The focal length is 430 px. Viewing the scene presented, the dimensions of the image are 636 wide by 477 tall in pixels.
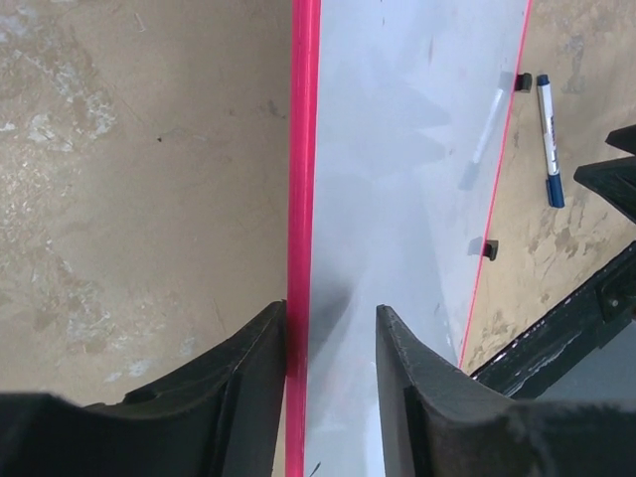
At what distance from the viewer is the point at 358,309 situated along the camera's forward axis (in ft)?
0.57

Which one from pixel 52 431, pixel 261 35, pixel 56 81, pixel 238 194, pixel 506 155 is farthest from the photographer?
pixel 506 155

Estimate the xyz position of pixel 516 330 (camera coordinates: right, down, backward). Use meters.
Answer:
(0.236, 0.109, -0.487)

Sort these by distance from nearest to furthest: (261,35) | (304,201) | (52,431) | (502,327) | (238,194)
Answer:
(52,431), (304,201), (261,35), (238,194), (502,327)

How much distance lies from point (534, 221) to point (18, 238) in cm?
44.3

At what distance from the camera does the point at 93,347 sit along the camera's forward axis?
1.031 ft

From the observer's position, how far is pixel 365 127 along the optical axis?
0.15 metres

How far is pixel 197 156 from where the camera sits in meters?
0.30

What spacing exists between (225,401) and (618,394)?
75.9 centimetres

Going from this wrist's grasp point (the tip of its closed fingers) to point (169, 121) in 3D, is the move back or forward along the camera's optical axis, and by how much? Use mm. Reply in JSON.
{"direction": "forward", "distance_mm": 135}

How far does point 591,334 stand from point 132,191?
0.57m

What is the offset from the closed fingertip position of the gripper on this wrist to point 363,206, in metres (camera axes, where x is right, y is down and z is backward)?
(0.012, -0.038, -0.011)

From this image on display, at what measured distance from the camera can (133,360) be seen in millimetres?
328

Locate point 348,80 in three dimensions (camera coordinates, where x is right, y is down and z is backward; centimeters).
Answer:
(1.0, -4.9, -13.3)

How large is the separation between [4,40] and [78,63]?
3.3cm

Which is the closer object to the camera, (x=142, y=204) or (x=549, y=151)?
(x=142, y=204)

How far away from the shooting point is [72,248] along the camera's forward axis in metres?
0.29

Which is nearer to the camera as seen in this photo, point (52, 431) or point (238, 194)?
point (52, 431)

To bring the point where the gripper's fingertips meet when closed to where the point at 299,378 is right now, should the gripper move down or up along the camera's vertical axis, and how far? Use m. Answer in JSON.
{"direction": "down", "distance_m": 0.021}

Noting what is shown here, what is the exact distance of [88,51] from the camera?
25.5 cm

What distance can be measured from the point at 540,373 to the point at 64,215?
537mm

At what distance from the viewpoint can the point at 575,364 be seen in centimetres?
54.6

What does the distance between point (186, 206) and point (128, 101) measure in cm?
7.4

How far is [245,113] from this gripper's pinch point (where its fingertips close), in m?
0.19

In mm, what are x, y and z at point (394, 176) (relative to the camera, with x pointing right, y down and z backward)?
(32, -26, -176)

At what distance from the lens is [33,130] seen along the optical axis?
25.9cm

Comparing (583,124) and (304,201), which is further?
(583,124)
